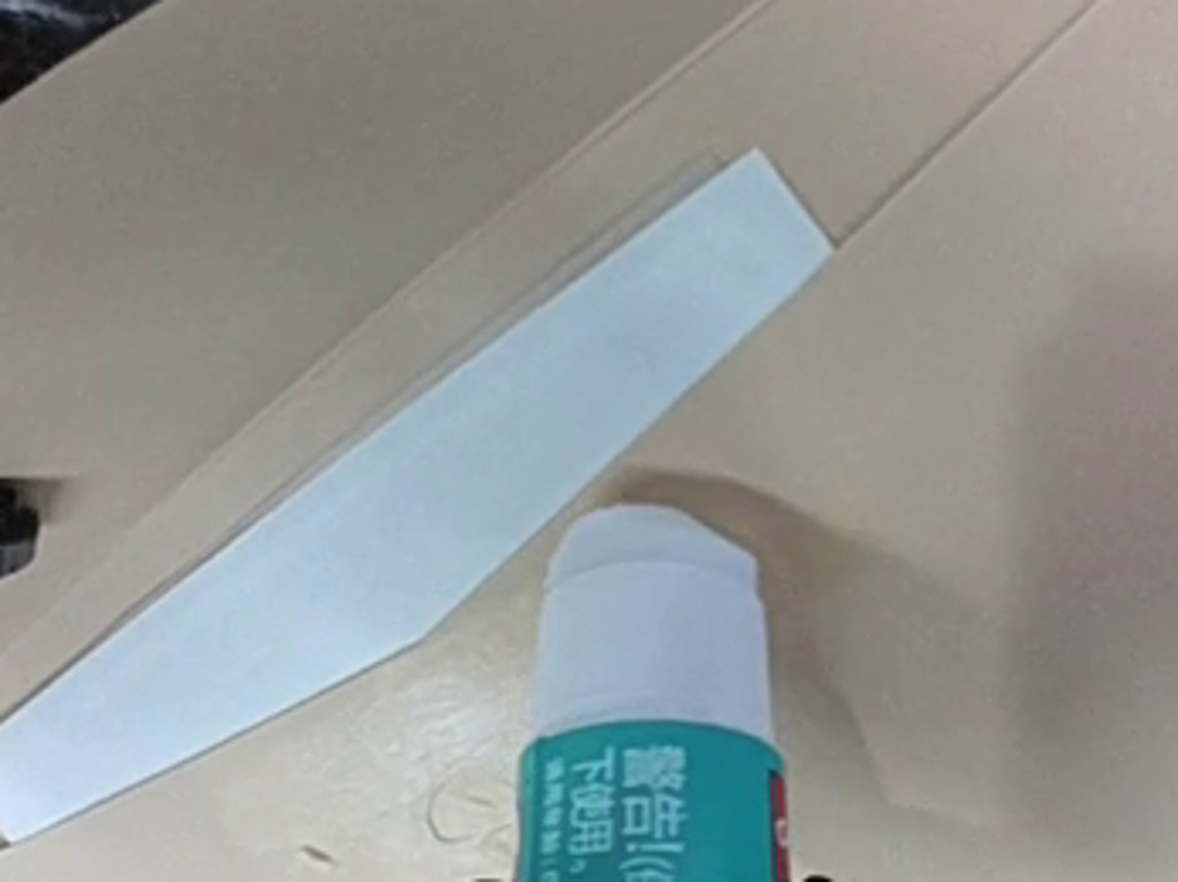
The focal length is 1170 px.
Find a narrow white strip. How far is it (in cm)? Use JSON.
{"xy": [422, 507], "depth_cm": 11.4}
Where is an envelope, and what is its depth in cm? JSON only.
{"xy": [1132, 473], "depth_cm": 10.7}
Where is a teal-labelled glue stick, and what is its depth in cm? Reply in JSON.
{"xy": [650, 785], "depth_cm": 8.4}
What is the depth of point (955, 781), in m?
0.116
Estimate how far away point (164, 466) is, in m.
0.111
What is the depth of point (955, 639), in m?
0.112
